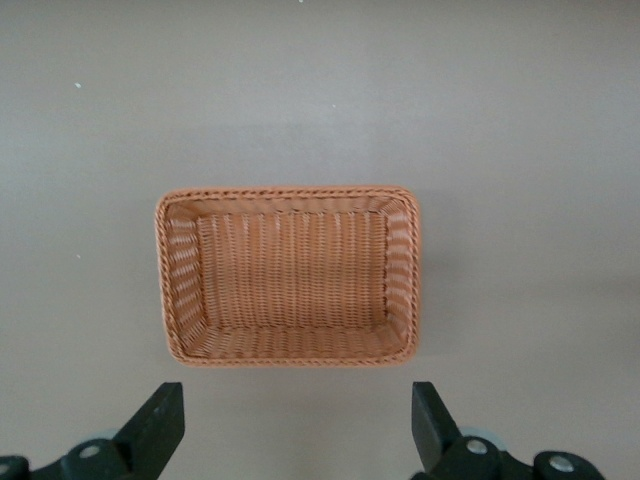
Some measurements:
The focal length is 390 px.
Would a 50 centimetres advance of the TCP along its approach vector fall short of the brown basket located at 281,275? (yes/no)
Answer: No.
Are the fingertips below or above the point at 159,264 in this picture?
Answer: Below.
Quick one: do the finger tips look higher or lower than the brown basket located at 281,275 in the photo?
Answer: Lower.
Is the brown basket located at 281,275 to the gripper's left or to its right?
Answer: Left.
